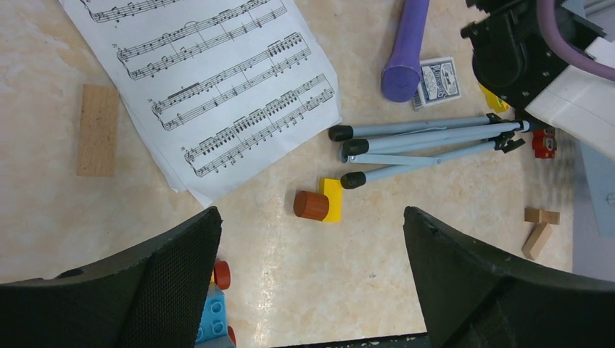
Operator: If this photo were flipped vertically, top to bottom, would the sheet-music page at [218, 68] be on the right or left side of the purple toy microphone at [402, 68]?
(A) left (B) right
Robot: (A)
Operator: Scanning the photo from the right edge inward, does the purple toy microphone at [402, 68] show up later than the sheet-music page at [218, 68]?
(A) yes (B) no
Robot: (B)
